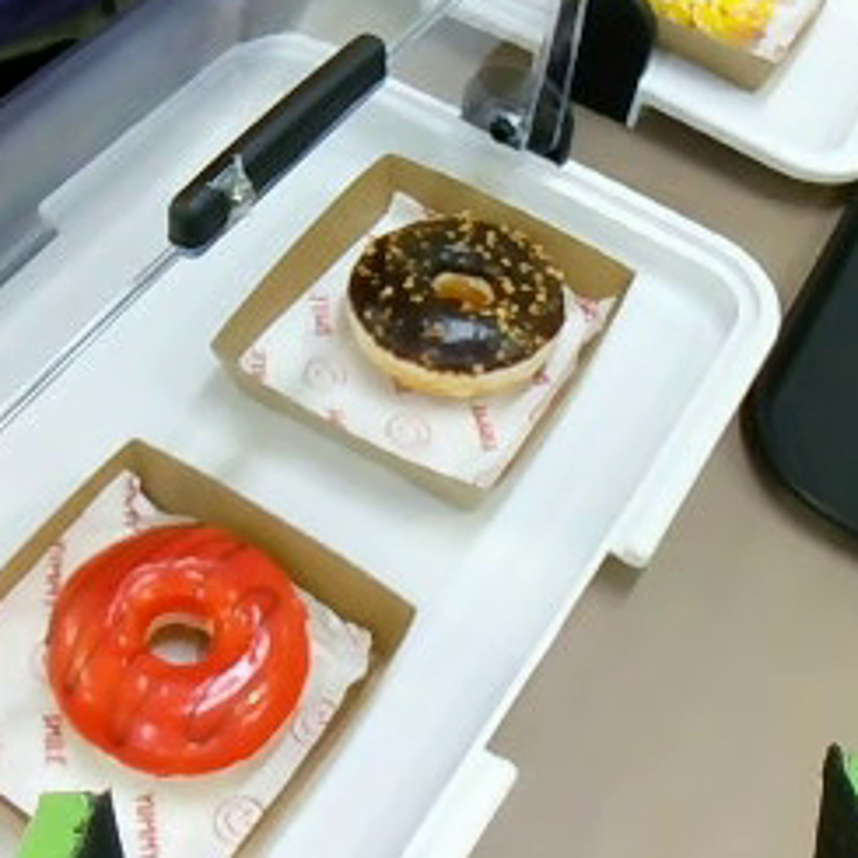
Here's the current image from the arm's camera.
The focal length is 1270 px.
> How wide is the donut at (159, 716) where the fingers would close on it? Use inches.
Roughly 3.5 inches.
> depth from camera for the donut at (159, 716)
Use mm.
Roughly 405 millimetres.
